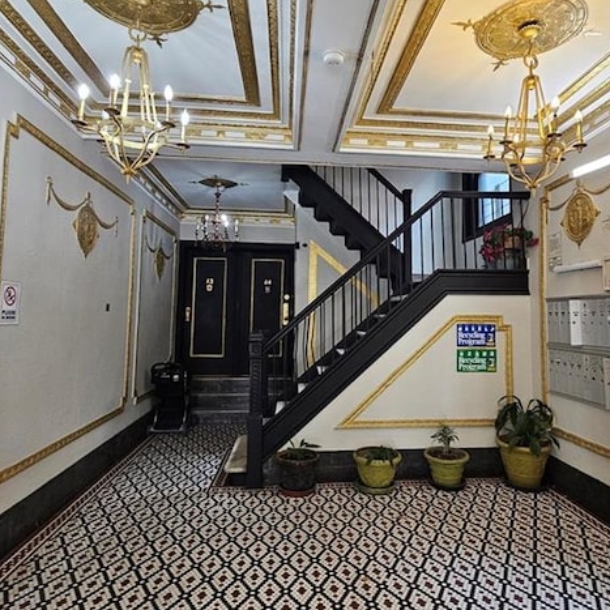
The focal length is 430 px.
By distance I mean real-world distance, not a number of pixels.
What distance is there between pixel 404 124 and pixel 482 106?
67 cm

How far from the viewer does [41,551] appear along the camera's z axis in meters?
3.00

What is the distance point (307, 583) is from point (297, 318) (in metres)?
2.31

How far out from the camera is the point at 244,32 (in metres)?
2.50

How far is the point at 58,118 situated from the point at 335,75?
84.8 inches

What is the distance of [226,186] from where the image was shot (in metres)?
5.83

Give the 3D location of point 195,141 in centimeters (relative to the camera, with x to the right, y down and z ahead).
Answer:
(-95, -143, 377)

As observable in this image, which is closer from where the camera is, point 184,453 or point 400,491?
point 400,491

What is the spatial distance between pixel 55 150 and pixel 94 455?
106 inches

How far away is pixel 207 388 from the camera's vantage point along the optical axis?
7047mm

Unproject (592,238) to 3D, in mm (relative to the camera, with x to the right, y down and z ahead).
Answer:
(2269, -528, 3225)

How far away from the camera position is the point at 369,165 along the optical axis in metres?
4.31

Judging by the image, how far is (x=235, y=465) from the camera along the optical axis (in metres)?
4.16

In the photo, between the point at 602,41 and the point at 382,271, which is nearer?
the point at 602,41

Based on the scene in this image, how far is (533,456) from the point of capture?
143 inches

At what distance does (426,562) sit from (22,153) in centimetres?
366

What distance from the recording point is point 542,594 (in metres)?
2.34

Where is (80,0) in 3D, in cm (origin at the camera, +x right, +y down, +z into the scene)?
(-120, -164, 232)

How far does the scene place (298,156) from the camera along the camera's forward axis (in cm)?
405

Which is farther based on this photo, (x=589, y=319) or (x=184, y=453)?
(x=184, y=453)

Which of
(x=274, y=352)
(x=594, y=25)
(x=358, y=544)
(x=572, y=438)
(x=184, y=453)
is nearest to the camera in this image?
(x=594, y=25)

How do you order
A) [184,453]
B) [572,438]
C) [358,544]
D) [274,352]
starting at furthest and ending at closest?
[274,352], [184,453], [572,438], [358,544]

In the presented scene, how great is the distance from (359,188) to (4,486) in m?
4.76
